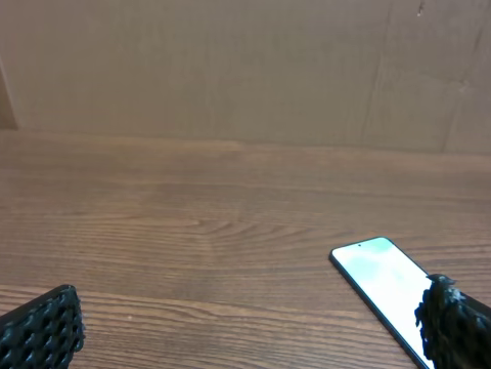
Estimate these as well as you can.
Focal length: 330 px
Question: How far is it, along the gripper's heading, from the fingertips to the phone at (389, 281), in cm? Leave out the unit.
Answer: 17.4

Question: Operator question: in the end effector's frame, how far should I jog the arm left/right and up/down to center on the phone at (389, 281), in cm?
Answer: right by 14.2, down by 15.0

